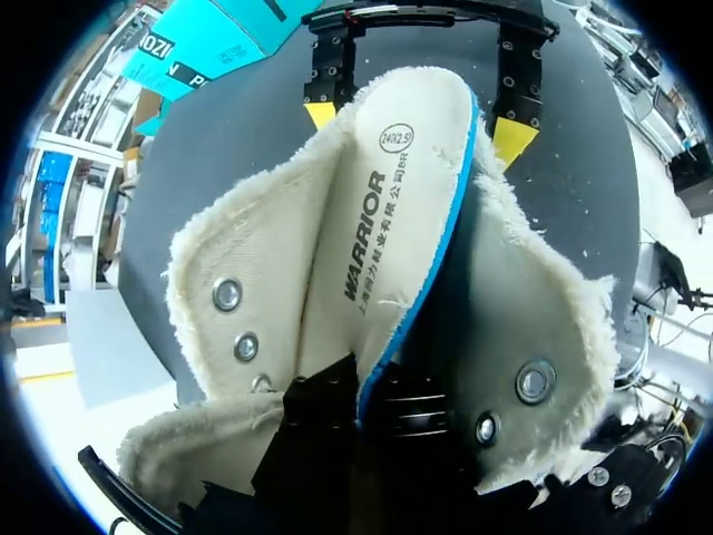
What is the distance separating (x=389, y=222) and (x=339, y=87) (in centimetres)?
8.2

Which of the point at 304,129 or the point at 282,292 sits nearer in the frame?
the point at 282,292

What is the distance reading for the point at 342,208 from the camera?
9.5 cm

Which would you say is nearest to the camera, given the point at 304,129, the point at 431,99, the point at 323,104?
the point at 431,99

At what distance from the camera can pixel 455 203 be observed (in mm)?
72

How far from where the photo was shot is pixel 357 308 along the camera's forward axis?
0.315 ft

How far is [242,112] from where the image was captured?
0.164m

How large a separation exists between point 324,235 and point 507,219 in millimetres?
71

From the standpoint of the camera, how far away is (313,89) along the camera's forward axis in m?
0.098

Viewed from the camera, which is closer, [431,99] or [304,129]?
[431,99]

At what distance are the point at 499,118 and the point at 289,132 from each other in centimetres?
14.4

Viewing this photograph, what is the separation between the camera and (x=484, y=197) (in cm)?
6.8

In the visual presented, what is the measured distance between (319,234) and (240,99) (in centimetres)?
20.4

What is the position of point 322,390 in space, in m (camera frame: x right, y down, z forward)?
(-0.014, 0.040, 0.073)

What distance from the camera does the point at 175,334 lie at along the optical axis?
0.185 meters

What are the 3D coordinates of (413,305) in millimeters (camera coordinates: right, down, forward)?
(18, 11, 81)

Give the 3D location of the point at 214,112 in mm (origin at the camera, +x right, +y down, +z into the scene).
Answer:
(-165, -180, 176)

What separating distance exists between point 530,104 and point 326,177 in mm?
101

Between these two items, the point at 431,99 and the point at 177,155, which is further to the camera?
the point at 177,155

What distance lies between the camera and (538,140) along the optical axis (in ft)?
0.346

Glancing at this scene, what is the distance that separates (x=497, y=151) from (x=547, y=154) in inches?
2.56

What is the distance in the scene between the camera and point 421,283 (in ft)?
0.265

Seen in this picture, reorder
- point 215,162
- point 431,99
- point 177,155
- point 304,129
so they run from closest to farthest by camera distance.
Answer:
point 431,99 → point 304,129 → point 215,162 → point 177,155
